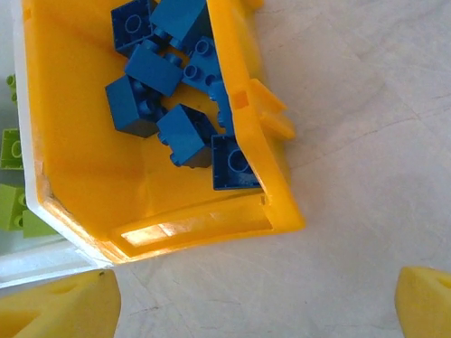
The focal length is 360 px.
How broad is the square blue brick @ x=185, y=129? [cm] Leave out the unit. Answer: 3.1
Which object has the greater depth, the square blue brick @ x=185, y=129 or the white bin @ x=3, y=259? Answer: white bin
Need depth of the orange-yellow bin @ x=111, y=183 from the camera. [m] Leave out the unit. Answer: 0.220
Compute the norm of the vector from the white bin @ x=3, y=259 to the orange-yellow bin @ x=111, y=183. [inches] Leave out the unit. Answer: 3.7
